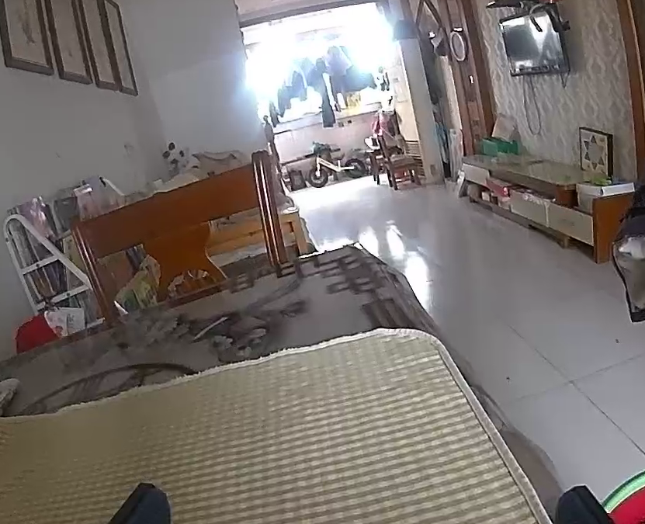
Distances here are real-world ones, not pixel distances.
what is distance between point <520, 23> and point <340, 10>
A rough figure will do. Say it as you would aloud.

Two hundred sixty-six centimetres.

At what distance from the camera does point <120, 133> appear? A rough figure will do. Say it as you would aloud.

Two hundred sixty-one centimetres.

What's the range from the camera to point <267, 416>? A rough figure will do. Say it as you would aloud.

Forty-three centimetres.

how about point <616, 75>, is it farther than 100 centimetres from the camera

Yes.

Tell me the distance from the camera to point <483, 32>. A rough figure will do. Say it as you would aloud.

Three hundred sixty-three centimetres.

